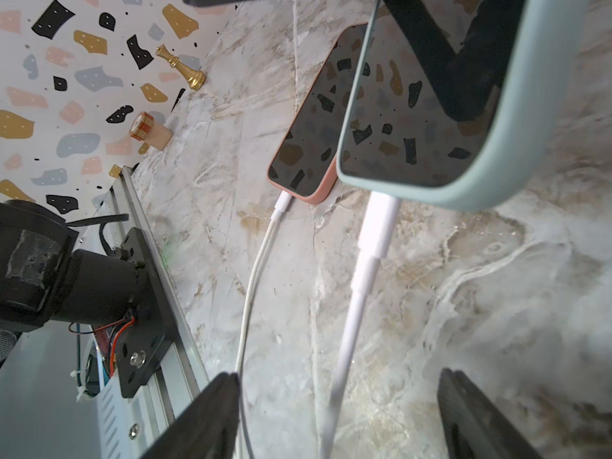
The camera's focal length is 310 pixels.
Am I right that point (24, 240) is closer to the camera than point (83, 381), or not? Yep
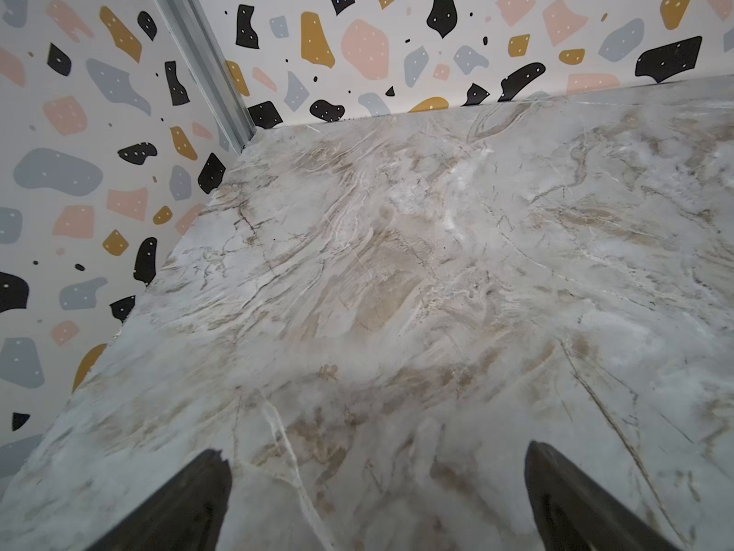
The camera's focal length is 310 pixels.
Am I right that point (261, 371) is closer to the camera than point (91, 143), or not? Yep
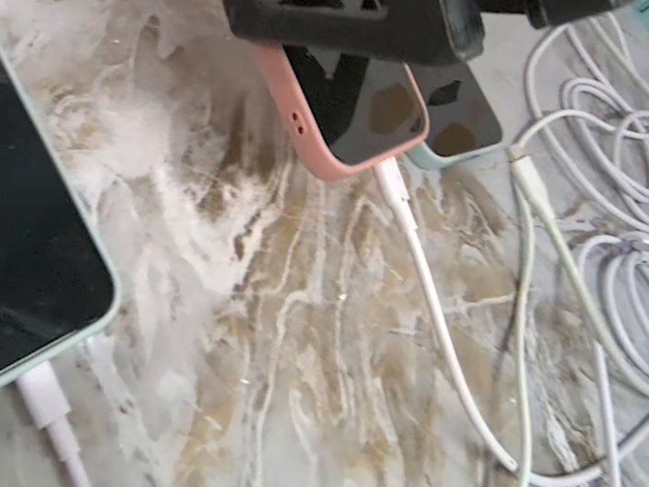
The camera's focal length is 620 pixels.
Am I right that point (483, 307) is closer to the camera than point (36, 150), or not? Nope
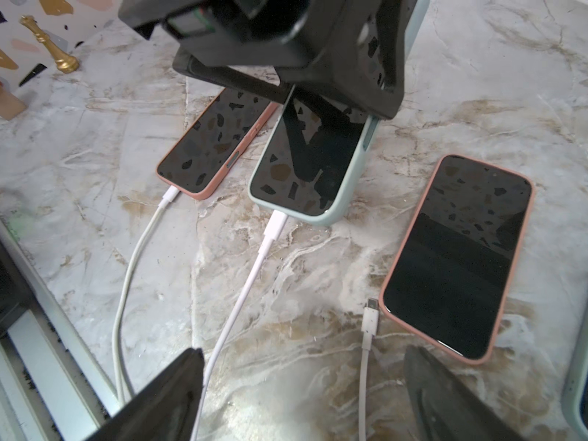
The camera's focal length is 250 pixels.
Am I right that point (68, 371) is closer to the camera than point (352, 359), or not? Nope
